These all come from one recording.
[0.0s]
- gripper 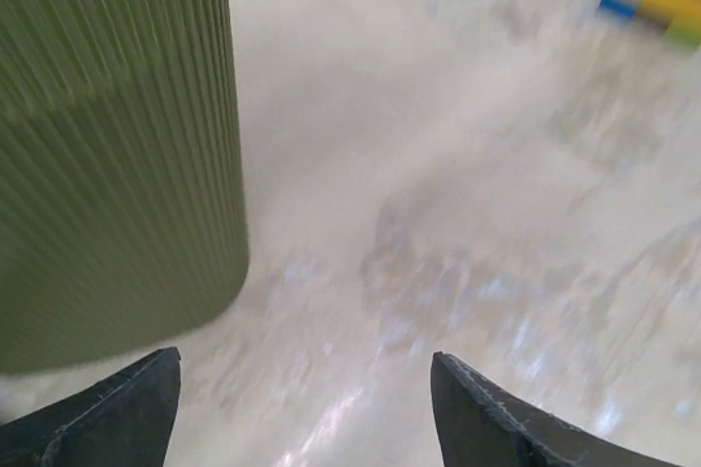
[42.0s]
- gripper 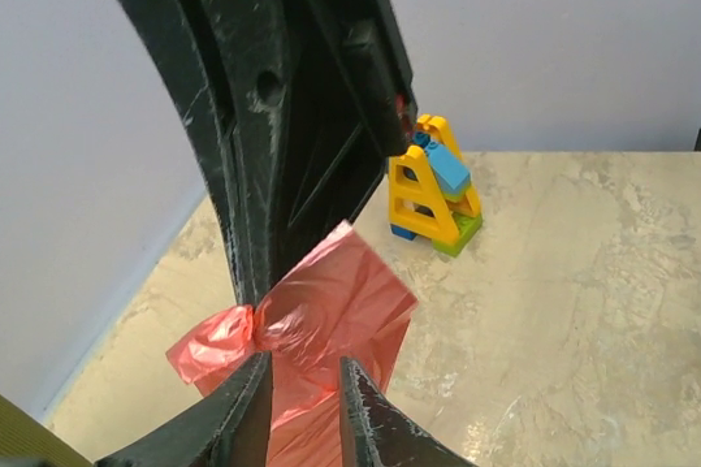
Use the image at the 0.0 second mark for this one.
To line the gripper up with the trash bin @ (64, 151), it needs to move 3.0 inches left.
